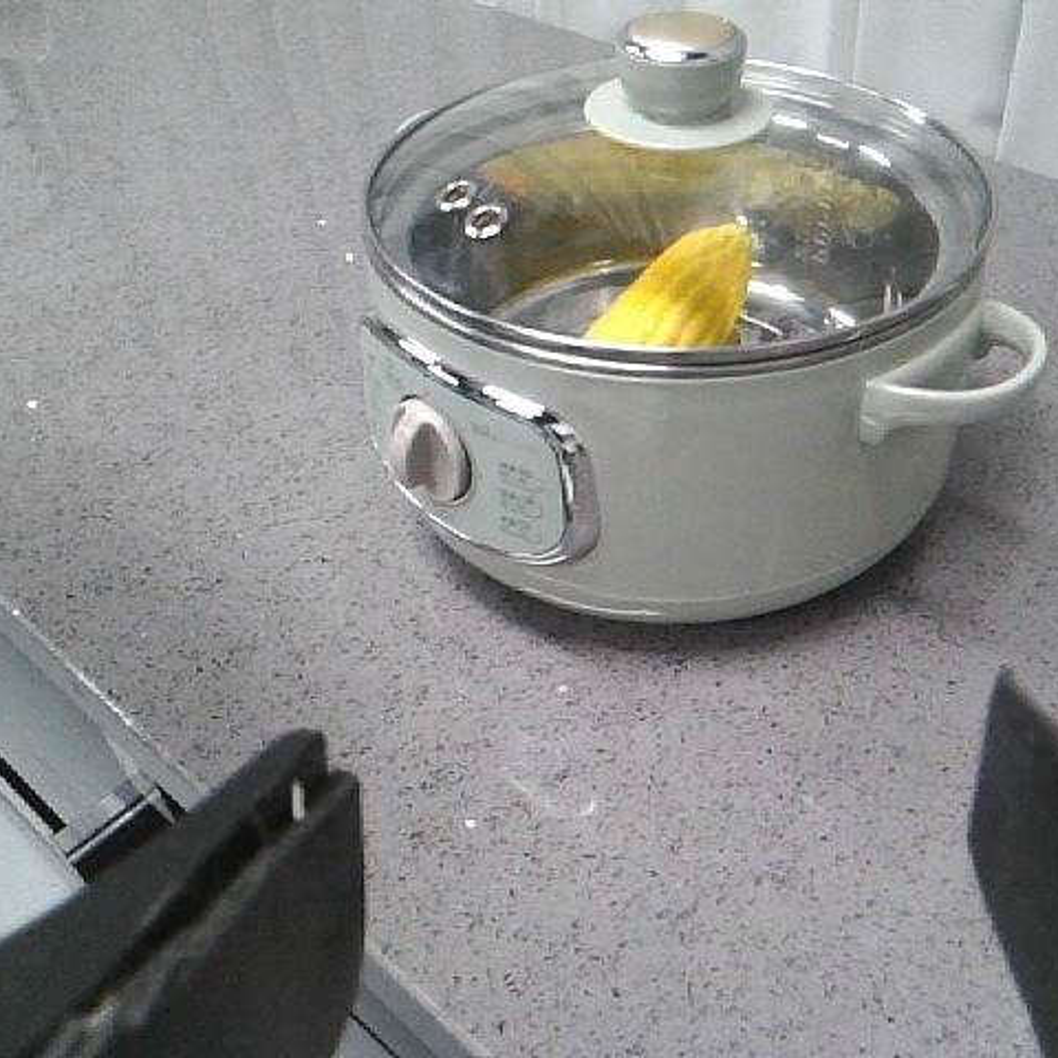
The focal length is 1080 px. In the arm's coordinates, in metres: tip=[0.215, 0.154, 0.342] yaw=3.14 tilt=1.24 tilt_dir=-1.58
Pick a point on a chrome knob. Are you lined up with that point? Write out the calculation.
Chrome knob: at (428, 457)
Spot straight below the gripper: below the image
Offset right in the image ≈ -0.078 m
Offset up in the image ≈ 0.234 m
Image right, in the arm's axes = (cos(yaw), sin(yaw)) = (cos(3.14), sin(3.14)) = (-1.000, 0.002)
Image up, in the arm's axes = (-sin(yaw), cos(yaw)) = (-0.002, -1.000)
Move = offset right · image right + offset up · image up = -0.078 · (-1.000, 0.002) + 0.234 · (-0.002, -1.000) = (0.078, -0.234) m
New position = tip + move = (0.215, 0.154) + (0.078, -0.234) = (0.293, -0.080) m
Distance to move = √(0.078² + (-0.234)²) = 0.247 m
Lined up (within 0.02 m)? 0.247 ≥ 0.02, so no
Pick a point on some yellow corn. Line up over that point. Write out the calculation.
Yellow corn: at (682, 303)
Spot straight below the gripper: below the image
Offset right in the image ≈ 0.013 m
Offset up in the image ≈ 0.327 m
Image right, in the arm's axes = (cos(yaw), sin(yaw)) = (cos(3.14), sin(3.14)) = (-1.000, 0.002)
Image up, in the arm's axes = (-sin(yaw), cos(yaw)) = (-0.002, -1.000)
Move = offset right · image right + offset up · image up = 0.013 · (-1.000, 0.002) + 0.327 · (-0.002, -1.000) = (-0.014, -0.327) m
New position = tip + move = (0.215, 0.154) + (-0.014, -0.327) = (0.201, -0.173) m
Distance to move = √((-0.014)² + (-0.327)²) = 0.327 m
Lined up before moving (within 0.02 m)? 0.327 ≥ 0.02, so no
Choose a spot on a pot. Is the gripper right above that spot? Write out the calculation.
Pot: at (638, 483)
Spot straight below the gripper: below the image
Offset right in the image ≈ -0.005 m
Offset up in the image ≈ 0.212 m
Image right, in the arm's axes = (cos(yaw), sin(yaw)) = (cos(3.14), sin(3.14)) = (-1.000, 0.002)
Image up, in the arm's axes = (-sin(yaw), cos(yaw)) = (-0.002, -1.000)
Move = offset right · image right + offset up · image up = -0.005 · (-1.000, 0.002) + 0.212 · (-0.002, -1.000) = (0.005, -0.212) m
New position = tip + move = (0.215, 0.154) + (0.005, -0.212) = (0.220, -0.058) m
Distance to move = √(0.005² + (-0.212)²) = 0.212 m
Lined up (within 0.02 m)? 0.212 ≥ 0.02, so no
